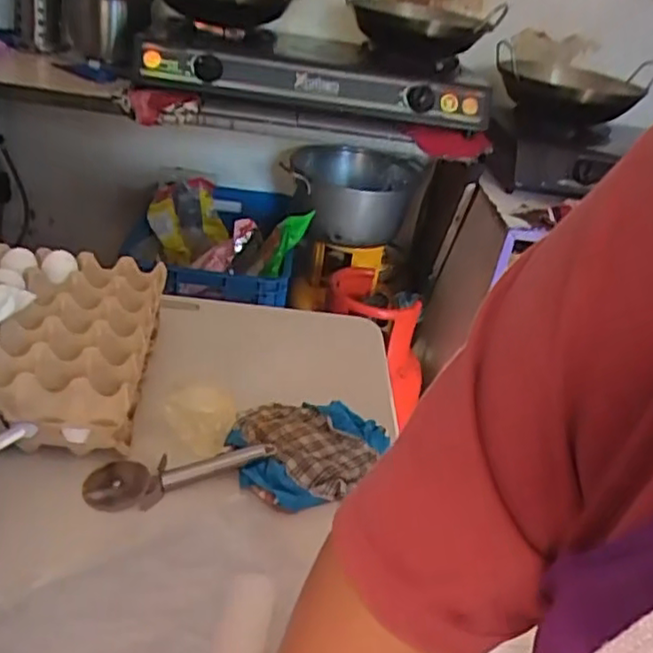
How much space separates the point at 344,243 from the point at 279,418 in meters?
0.958

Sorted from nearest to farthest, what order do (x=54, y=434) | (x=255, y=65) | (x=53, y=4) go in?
(x=54, y=434) < (x=255, y=65) < (x=53, y=4)

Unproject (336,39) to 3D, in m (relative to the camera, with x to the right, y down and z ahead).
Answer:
(0.021, -0.600, 1.392)

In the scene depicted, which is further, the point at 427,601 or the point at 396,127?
the point at 396,127

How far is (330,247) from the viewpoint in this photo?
5.440ft

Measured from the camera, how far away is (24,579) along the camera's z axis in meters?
0.543

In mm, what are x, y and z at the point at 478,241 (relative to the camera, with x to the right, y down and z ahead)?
(342, -191, 1497)

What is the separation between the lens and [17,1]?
139.6 centimetres

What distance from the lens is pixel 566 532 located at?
24.4 centimetres

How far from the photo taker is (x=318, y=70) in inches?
50.26

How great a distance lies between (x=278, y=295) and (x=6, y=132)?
0.755m

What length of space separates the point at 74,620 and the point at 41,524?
0.344ft

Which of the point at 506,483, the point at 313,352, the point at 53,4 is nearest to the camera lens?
the point at 506,483

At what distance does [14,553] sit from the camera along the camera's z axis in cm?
56.0

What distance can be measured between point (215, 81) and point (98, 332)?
71.2 centimetres

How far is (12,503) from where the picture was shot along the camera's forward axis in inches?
23.78

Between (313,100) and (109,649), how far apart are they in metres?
1.042

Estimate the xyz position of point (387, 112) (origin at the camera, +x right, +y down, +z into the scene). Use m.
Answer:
(0.121, -0.425, 1.321)

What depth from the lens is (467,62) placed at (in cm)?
145.1

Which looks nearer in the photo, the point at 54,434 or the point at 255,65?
the point at 54,434

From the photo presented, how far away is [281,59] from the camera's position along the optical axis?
128.0 centimetres

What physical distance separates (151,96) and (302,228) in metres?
0.401

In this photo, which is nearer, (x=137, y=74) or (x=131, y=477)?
(x=131, y=477)
